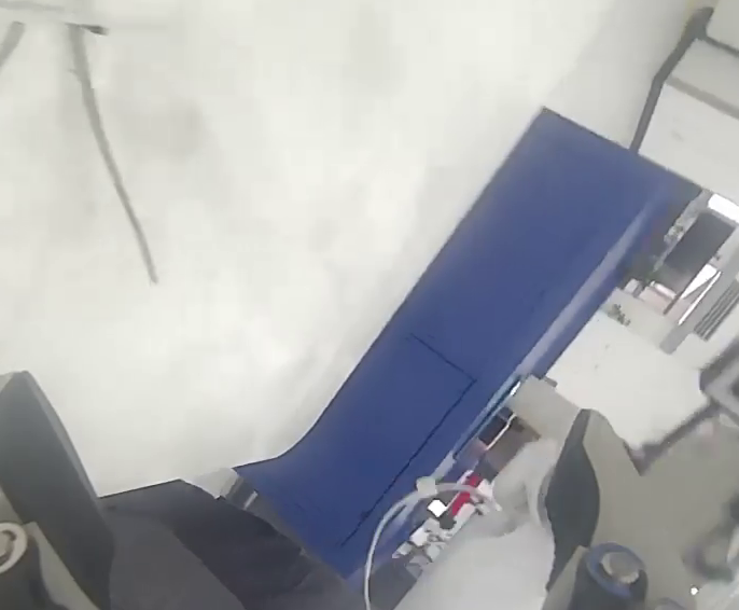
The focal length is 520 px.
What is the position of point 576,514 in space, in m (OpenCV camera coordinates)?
(0.041, 0.040, 0.098)

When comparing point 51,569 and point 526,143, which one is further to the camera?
point 526,143

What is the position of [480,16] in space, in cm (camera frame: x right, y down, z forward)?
(7.3, -19.0, 37.9)

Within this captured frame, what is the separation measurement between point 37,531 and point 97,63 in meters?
0.169

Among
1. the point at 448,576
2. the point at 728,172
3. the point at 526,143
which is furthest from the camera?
the point at 728,172

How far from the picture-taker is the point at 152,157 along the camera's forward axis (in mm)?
223

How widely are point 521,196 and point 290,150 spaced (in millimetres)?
415

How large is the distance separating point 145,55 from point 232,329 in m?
0.183

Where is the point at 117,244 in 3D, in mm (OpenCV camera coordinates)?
(-113, -28, 230)

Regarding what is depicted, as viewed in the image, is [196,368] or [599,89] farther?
[599,89]

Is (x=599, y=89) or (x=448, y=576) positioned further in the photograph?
(x=599, y=89)

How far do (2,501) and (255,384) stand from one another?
0.349 metres

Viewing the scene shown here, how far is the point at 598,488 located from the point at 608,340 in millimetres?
6169

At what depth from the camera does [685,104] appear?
14.722 ft

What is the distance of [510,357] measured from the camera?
0.636m

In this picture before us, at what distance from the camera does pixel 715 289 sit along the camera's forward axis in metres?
5.303

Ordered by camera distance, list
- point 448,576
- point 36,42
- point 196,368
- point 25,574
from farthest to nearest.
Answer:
point 448,576 → point 196,368 → point 36,42 → point 25,574

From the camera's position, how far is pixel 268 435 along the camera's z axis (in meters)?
0.506

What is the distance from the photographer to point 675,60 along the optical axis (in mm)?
4462

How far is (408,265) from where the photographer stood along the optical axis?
1.782 ft

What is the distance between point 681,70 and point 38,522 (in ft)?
17.520

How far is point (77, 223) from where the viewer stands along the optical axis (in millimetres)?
208

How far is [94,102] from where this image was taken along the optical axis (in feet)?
0.621
